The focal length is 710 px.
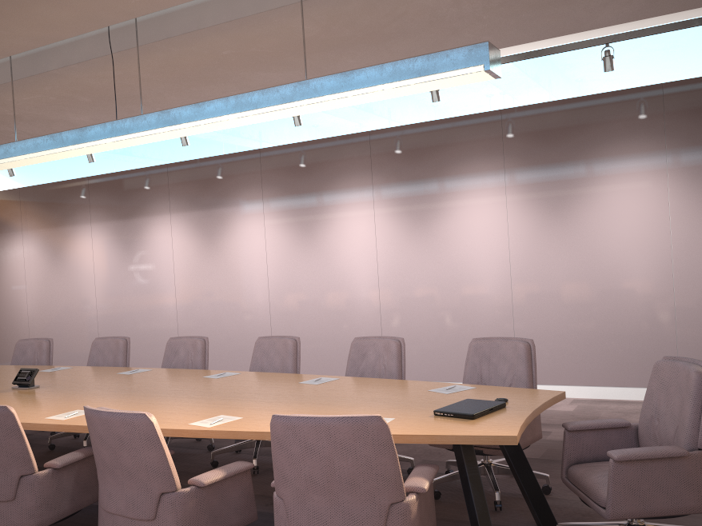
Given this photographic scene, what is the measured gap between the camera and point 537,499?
3861mm

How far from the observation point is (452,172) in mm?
7808

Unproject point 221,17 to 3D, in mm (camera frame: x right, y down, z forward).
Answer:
(-828, -1561, 4526)

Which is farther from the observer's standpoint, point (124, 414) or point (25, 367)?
point (25, 367)

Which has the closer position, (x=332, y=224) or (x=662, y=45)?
(x=662, y=45)

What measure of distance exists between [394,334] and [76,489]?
497 cm

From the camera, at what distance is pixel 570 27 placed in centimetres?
510

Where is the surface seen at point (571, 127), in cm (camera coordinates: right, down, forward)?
(222, -136, 721)

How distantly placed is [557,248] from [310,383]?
3704mm

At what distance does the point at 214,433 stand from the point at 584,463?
74.7 inches

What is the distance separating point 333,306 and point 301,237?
3.11 feet

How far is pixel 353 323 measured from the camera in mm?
8438

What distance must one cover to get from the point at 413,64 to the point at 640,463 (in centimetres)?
215

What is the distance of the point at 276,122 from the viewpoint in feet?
30.4

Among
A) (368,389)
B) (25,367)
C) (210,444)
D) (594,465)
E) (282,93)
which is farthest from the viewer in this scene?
(25,367)

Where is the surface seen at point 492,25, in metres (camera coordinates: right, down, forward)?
(0.97, -1.64, 4.94)

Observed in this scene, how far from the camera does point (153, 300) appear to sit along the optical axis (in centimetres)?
993

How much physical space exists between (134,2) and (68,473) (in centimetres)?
263

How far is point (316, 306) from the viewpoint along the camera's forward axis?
342 inches

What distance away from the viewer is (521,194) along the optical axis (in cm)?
746

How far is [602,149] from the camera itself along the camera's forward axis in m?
7.08

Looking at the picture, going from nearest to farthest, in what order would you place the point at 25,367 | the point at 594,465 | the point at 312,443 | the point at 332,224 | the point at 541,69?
the point at 312,443, the point at 594,465, the point at 25,367, the point at 541,69, the point at 332,224

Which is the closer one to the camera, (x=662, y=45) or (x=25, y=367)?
(x=25, y=367)
